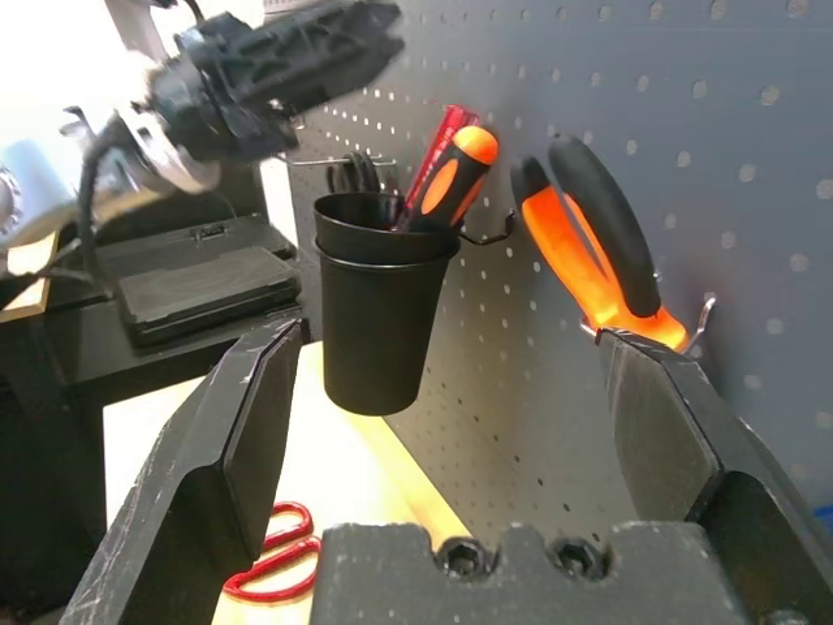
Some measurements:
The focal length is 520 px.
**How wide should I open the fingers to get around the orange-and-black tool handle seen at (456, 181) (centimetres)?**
~2.4cm

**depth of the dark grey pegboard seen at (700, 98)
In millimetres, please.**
~182mm

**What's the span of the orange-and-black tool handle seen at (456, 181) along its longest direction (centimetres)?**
~5.3cm

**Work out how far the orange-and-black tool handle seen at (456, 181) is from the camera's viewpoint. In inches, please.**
~9.5in

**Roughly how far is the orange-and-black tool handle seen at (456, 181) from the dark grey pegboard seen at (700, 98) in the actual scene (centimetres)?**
~10.2cm

